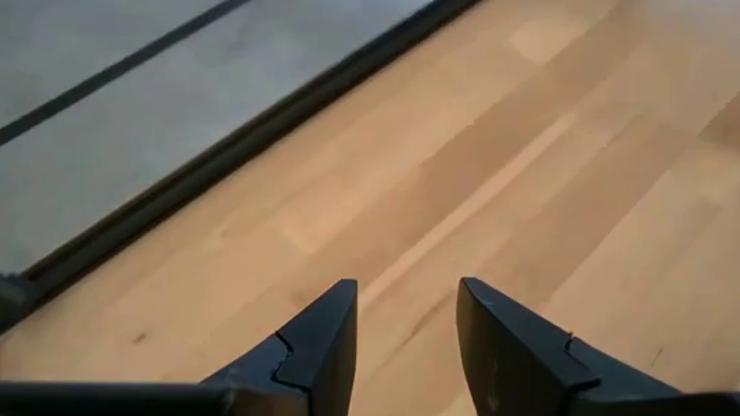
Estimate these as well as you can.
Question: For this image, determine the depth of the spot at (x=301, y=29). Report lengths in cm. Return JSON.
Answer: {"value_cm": 172.3}

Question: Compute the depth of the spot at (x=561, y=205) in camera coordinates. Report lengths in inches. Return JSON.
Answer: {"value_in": 13.9}

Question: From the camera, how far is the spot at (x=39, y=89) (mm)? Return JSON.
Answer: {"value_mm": 1588}

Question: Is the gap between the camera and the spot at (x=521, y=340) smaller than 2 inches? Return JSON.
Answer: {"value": false}

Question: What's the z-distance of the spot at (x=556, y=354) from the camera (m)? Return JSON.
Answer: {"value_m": 0.067}

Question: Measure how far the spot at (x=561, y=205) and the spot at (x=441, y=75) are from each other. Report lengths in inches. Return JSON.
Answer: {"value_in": 6.4}

